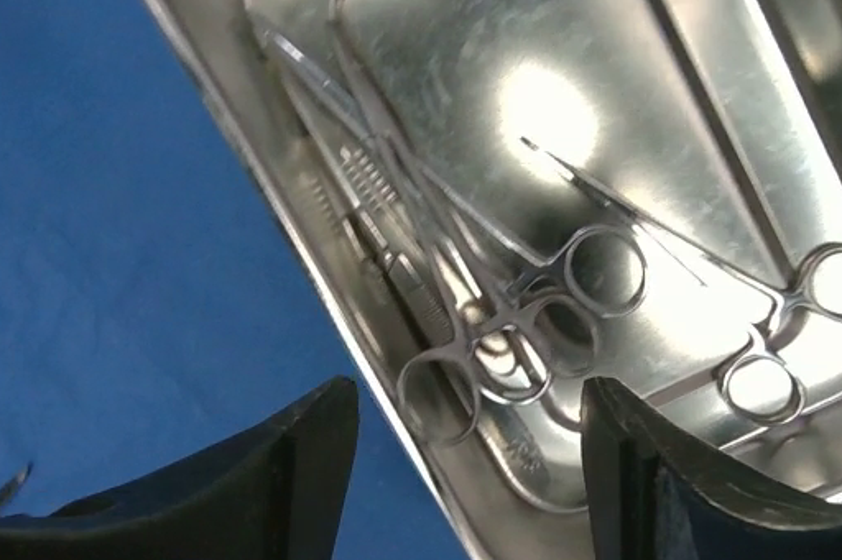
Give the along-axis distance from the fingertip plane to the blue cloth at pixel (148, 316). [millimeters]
roughly 71 millimeters
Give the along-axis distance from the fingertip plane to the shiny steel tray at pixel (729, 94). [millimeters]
roughly 96 millimeters
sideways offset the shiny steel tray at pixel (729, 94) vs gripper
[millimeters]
80 millimeters to the right
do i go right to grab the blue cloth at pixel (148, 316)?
no
